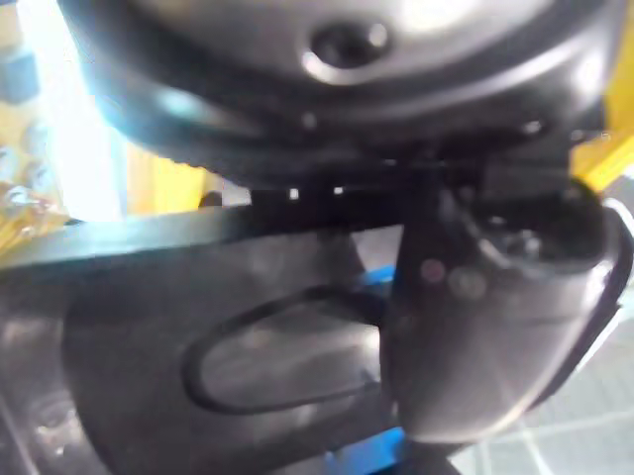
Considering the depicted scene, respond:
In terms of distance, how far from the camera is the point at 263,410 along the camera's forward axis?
94mm

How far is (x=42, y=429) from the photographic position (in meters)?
0.075

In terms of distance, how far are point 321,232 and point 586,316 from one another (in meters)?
0.053

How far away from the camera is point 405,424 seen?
0.236ft

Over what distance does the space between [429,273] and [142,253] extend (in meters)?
0.065

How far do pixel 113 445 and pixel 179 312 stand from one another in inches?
1.93

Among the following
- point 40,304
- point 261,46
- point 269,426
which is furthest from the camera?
point 269,426

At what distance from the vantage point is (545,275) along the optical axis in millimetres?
44

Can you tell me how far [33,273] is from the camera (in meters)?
0.066

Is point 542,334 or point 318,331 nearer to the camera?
point 542,334

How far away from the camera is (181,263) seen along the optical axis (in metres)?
0.072

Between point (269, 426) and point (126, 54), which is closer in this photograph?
point (126, 54)

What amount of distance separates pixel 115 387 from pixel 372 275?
0.251 ft

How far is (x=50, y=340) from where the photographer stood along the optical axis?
0.072 meters

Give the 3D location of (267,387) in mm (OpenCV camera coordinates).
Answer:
(-19, 41, 91)

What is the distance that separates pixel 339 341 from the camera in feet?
0.288

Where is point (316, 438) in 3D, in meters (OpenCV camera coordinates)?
(-0.005, 0.065, 0.104)

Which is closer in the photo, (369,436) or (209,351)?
(209,351)

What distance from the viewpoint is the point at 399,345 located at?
67 millimetres

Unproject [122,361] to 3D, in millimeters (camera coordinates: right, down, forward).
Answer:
(-55, 28, 78)

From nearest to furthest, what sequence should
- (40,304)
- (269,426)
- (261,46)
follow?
1. (261,46)
2. (40,304)
3. (269,426)

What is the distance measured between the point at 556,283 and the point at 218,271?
0.225 ft

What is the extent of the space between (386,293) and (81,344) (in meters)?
0.080
